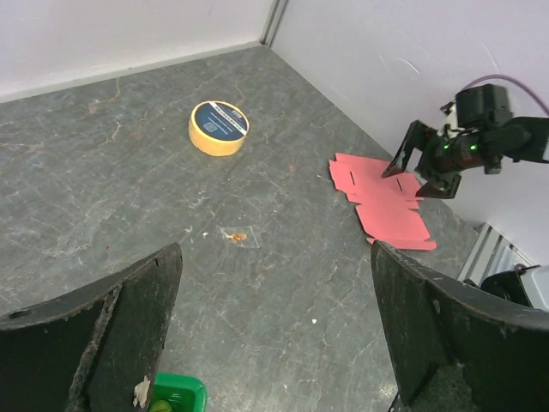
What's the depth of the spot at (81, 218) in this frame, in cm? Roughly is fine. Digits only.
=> 45
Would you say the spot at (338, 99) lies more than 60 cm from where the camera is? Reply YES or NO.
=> YES
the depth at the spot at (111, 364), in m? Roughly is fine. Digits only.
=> 0.09
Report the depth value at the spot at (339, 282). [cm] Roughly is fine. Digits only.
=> 54
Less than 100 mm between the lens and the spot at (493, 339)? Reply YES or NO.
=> YES
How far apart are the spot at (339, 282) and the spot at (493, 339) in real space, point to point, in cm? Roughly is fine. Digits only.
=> 48
